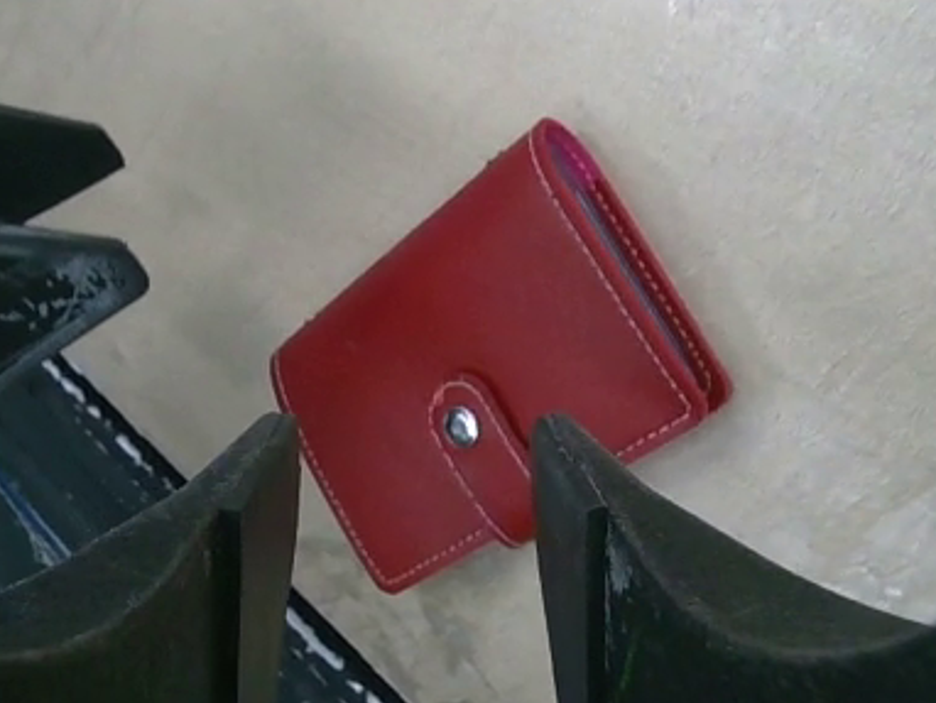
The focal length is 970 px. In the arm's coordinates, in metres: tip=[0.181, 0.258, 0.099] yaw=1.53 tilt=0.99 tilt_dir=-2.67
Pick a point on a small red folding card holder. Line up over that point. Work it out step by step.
Small red folding card holder: pixel (528, 302)
Going straight down, the gripper lands at: (607, 384)
Offset right in the image ≈ -0.019 m
Offset up in the image ≈ 0.016 m
Image right, in the arm's axes = (cos(yaw), sin(yaw)) = (cos(1.53), sin(1.53)) = (0.041, 0.999)
Image up, in the arm's axes = (-sin(yaw), cos(yaw)) = (-0.999, 0.041)
Move = offset right * image right + offset up * image up = -0.019 * (0.041, 0.999) + 0.016 * (-0.999, 0.041) = (-0.017, -0.018) m
Target = tip + move = (0.181, 0.258) + (-0.017, -0.018) = (0.164, 0.240) m
Distance to move = sqrt((-0.017)^2 + (-0.018)^2) = 0.025 m
Lined up already (within 0.02 m)? 0.025 >= 0.02, so no
